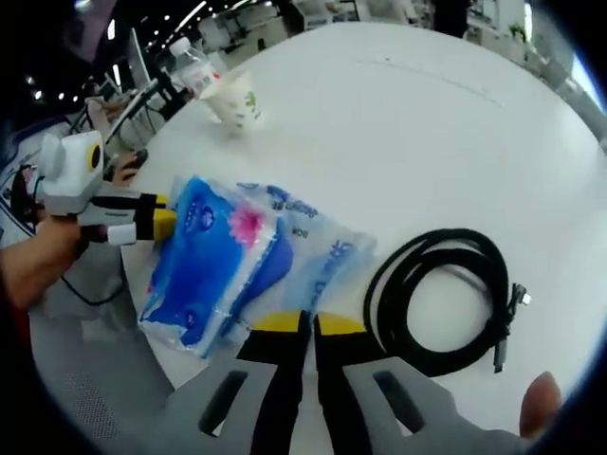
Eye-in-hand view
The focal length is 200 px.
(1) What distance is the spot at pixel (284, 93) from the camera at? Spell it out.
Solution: twenty-nine centimetres
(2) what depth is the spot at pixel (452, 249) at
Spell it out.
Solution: twelve centimetres
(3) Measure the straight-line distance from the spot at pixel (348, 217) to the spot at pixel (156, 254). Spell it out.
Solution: twenty-four centimetres
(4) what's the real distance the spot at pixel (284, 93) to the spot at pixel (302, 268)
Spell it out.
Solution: twenty-nine centimetres
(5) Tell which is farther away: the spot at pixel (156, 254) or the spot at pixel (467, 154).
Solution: the spot at pixel (156, 254)
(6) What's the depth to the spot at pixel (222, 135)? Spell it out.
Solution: twenty-eight centimetres
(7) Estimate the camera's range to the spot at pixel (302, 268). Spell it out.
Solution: fourteen centimetres
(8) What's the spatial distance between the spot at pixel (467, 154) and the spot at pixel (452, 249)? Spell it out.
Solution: eleven centimetres
